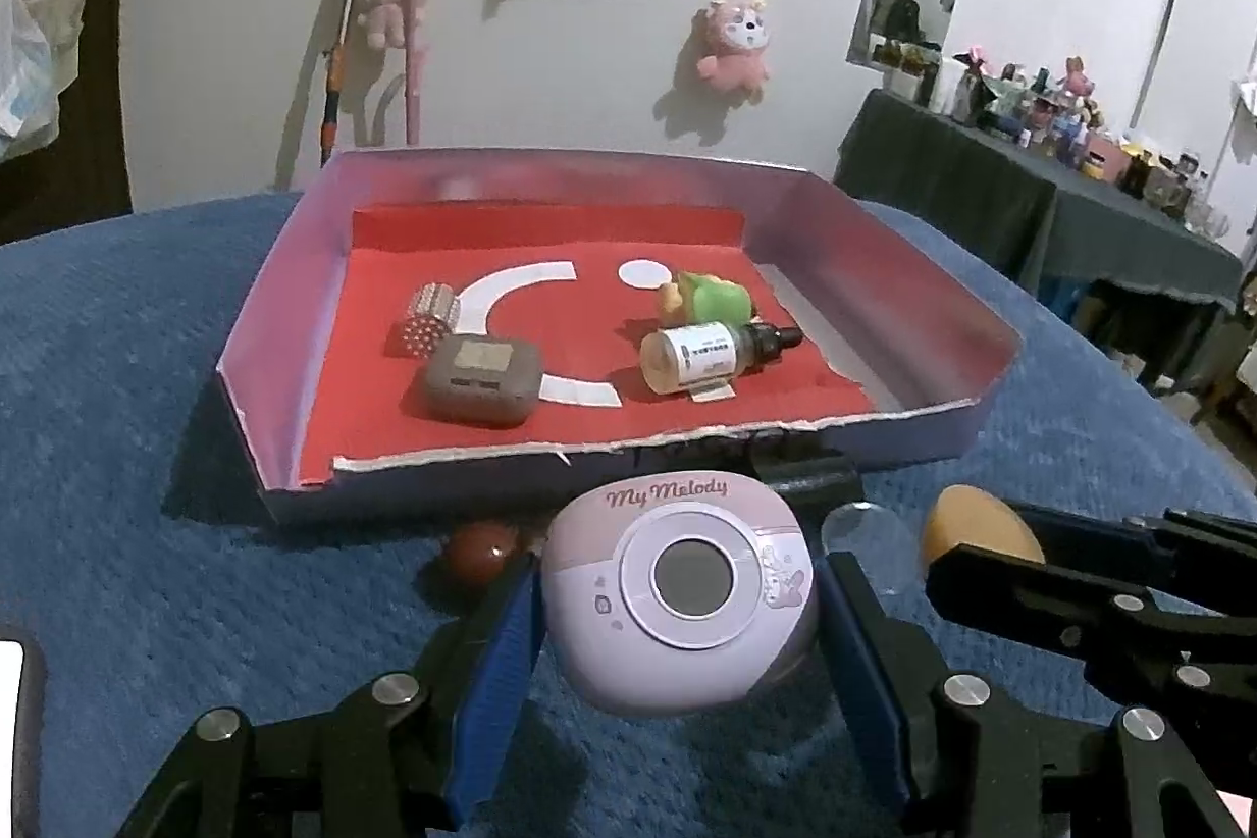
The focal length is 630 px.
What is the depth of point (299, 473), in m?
0.206
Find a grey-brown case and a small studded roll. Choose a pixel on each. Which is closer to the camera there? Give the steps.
Grey-brown case: at (480, 380), depth ≈ 24.0 cm
Small studded roll: at (422, 322), depth ≈ 27.1 cm
Compare the depths: 24.0 < 27.1
Closer: grey-brown case
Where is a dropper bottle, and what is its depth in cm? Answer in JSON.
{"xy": [703, 358], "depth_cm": 28.2}
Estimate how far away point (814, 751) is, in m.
0.165
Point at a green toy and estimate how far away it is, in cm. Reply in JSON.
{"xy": [706, 295], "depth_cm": 30.4}
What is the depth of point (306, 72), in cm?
104.2
